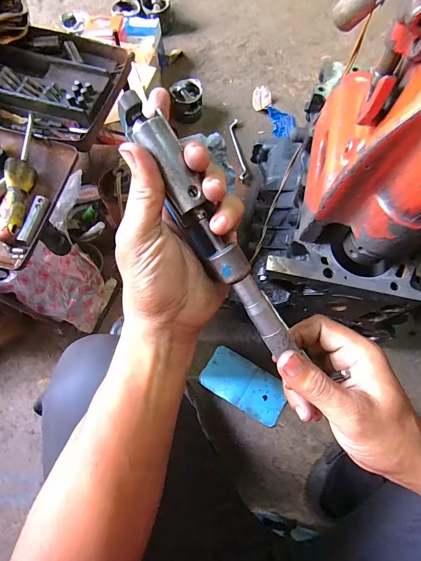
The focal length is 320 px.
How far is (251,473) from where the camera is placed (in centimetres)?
66.4

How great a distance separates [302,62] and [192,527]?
129.0 centimetres

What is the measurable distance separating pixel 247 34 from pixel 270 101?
33.0cm

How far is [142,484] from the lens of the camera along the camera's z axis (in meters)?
0.237

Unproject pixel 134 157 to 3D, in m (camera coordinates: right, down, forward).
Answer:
(-0.043, -0.070, 0.182)

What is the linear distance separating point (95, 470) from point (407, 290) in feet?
1.448

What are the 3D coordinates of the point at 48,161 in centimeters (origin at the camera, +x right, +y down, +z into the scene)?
(-24.4, -17.9, 47.7)

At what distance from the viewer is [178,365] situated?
0.234 meters

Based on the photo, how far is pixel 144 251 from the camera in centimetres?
19.3

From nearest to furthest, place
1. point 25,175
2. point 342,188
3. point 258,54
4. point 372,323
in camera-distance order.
1. point 342,188
2. point 25,175
3. point 372,323
4. point 258,54

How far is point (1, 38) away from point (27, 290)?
1.420 feet

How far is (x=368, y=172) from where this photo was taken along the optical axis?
324 mm

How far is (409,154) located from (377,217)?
0.078 metres

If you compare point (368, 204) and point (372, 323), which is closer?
point (368, 204)

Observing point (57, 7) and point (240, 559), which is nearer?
point (240, 559)

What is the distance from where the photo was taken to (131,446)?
0.727 feet

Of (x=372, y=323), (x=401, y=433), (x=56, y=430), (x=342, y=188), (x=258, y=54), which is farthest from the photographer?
(x=258, y=54)

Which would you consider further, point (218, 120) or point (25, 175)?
point (218, 120)

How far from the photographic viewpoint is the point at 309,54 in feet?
3.557

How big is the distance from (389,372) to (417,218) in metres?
0.186

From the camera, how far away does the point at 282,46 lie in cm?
109.4

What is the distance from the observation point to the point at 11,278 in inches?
25.54

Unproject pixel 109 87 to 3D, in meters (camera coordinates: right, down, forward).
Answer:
(-0.160, -0.306, 0.503)
